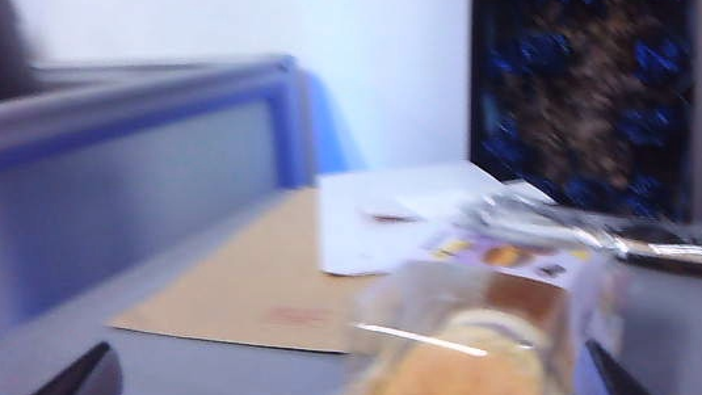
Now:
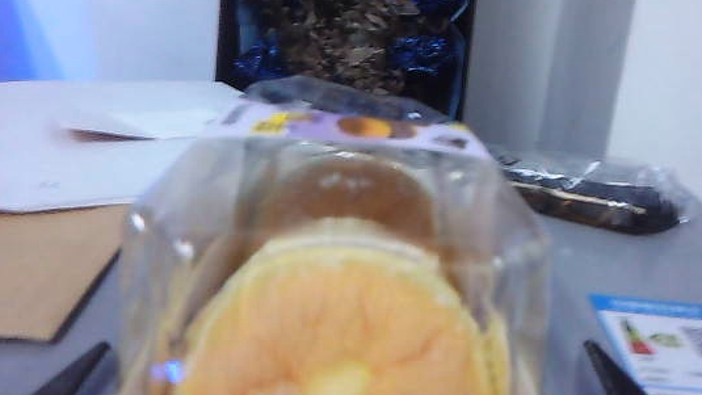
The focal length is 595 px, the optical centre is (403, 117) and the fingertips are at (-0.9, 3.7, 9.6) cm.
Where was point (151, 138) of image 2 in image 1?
[423, 219]
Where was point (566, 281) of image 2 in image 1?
out of view
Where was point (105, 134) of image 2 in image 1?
[394, 217]
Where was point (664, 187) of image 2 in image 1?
out of view
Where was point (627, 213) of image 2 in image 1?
out of view
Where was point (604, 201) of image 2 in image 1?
out of view
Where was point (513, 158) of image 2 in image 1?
out of view
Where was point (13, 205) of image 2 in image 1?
[346, 270]
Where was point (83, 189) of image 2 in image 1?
[385, 259]
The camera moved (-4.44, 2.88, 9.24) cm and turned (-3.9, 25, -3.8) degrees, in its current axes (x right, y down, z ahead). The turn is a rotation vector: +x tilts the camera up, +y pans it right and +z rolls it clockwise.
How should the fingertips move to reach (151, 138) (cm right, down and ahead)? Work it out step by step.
In image 1: (423, 219)
Lens distortion: small
Corrected for the turn = (423, 219) rotated by (3.9, -25, 3.8) degrees = (144, 176)
Shift in y = 176 − 138 = 38 px
Pixels from centre = 176 − 117 = 59 px
Depth = (focal length × move down − pixels from centre × move ahead) ÷ shift = (595 × 2.88 − 59 × 9.24) ÷ 38 = (1713.6 − 545.16) ÷ 38 = 1168.44 ÷ 38 = 30.7 cm
Right of the camera = (x − centre x) × depth ÷ focal length = (151 − 403) × 30.7 ÷ 595 = -13.0 cm
Down from the camera = (y − centre y) × depth ÷ focal length = (138 − 117) × 30.7 ÷ 595 = 1.1 cm
Offset = (right, down, depth) − fingertips = (-13.0, 1.1, 30.7) − (-0.9, 3.7, 9.6) = (-12.1, -2.6, 21.1) cm
Between the fingers? no
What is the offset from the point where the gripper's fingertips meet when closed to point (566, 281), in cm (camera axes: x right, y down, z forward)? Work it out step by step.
In image 1: out of view, so can't triangulate
Depth ≈ 21.4 cm
Right of the camera = (x − centre x) × depth ÷ focal length = (566 − 403) × 21.4 ÷ 595 = 5.9 cm
Down from the camera = (y − centre y) × depth ÷ focal length = (281 − 117) × 21.4 ÷ 595 = 5.9 cm
Offset = (right, down, depth) − fingertips = (5.9, 5.9, 21.4) − (-0.9, 3.7, 9.6) = (6.8, 2.2, 11.8) cm
Between the fingers? no
